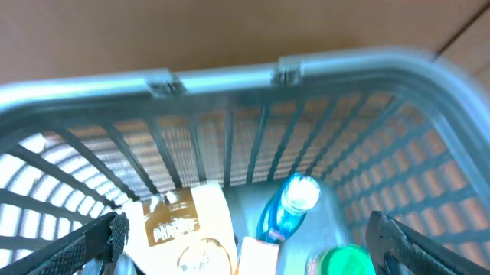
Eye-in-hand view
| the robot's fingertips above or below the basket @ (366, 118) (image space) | below |
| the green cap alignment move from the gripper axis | 4.9 inches to the right and 7.7 inches down |
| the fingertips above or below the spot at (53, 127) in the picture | below |
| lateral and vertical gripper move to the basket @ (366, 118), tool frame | 5.5 inches to the right and 1.3 inches down |
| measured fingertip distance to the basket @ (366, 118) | 9.6 inches |
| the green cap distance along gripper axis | 5.3 inches |
